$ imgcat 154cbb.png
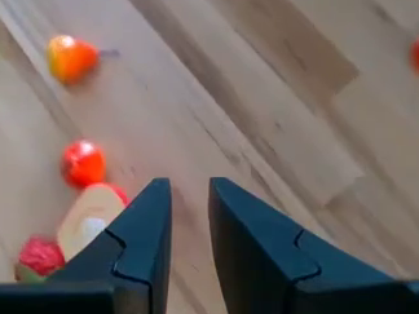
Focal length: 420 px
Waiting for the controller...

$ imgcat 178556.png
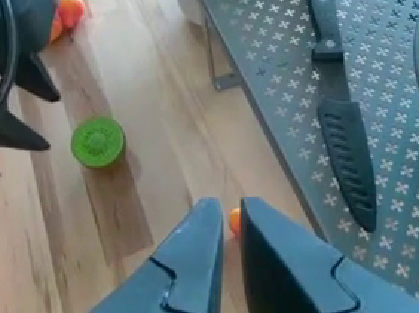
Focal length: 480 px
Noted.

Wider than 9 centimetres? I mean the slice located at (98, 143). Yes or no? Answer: No
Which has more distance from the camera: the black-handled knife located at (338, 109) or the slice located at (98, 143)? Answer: The slice
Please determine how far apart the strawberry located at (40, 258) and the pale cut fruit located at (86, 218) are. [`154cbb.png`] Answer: Around 3.6 centimetres
